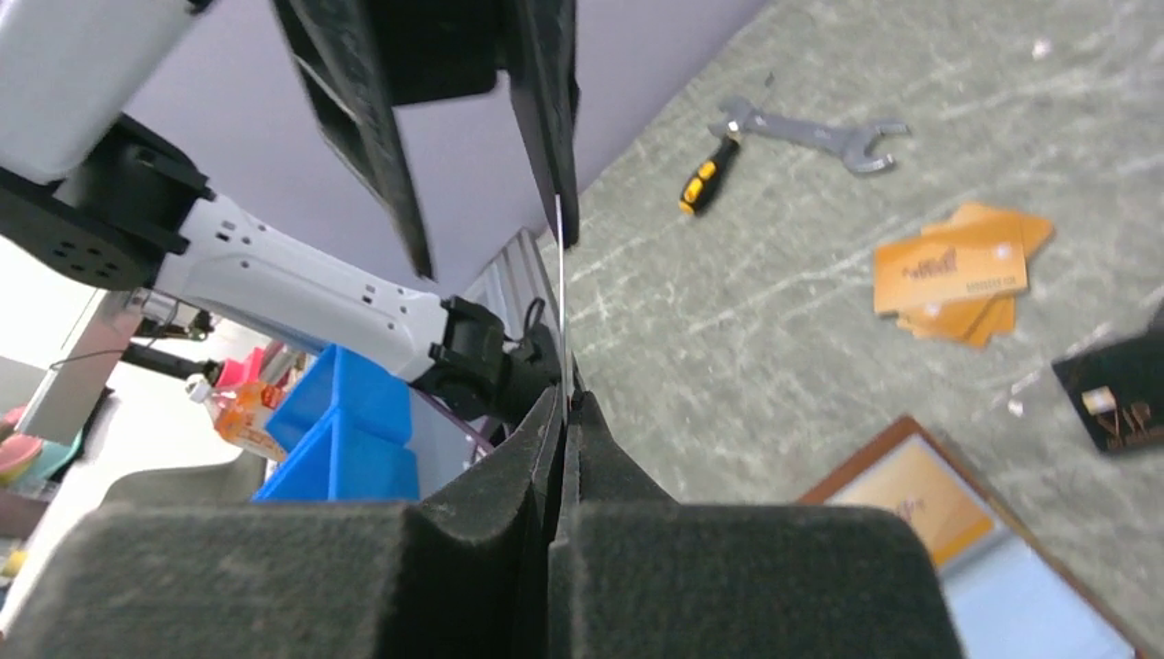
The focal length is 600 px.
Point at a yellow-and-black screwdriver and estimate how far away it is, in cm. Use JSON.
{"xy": [704, 184], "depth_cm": 55.8}
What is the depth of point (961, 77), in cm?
43.6
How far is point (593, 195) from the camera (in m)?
0.731
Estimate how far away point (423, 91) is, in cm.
19.8
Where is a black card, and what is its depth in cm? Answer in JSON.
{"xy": [1113, 376], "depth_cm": 29.1}
